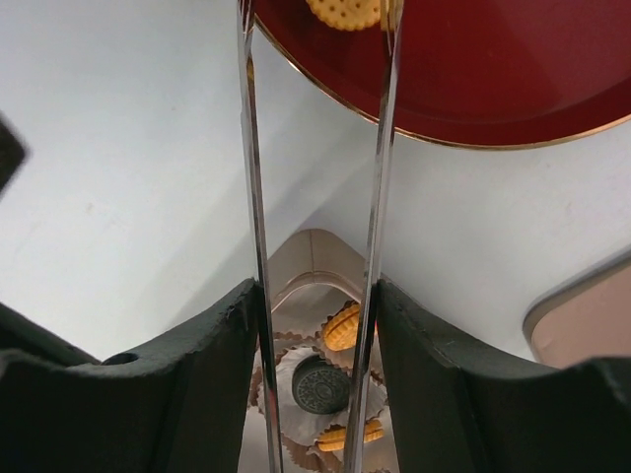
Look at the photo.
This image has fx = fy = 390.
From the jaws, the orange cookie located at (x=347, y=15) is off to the right as seen in the photo.
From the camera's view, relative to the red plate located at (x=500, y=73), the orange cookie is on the left.
